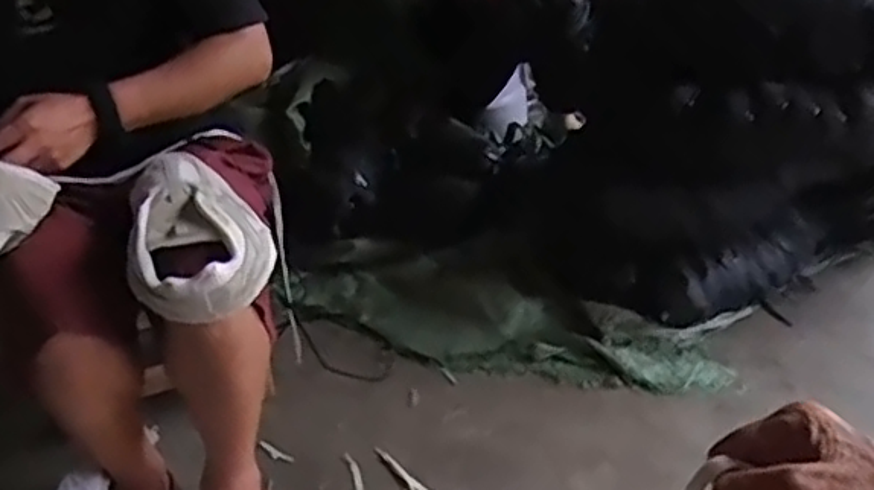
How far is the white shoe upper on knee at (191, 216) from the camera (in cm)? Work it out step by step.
Edges: (193, 154), (193, 324)
True span ≈ 19.1 cm
Span in pixels = 324 − 154 = 170 px
Focal length ≈ 880 px
Depth = focal length × true span ÷ span in pixels = 880 × 19.1 ÷ 170 = 98.9 cm
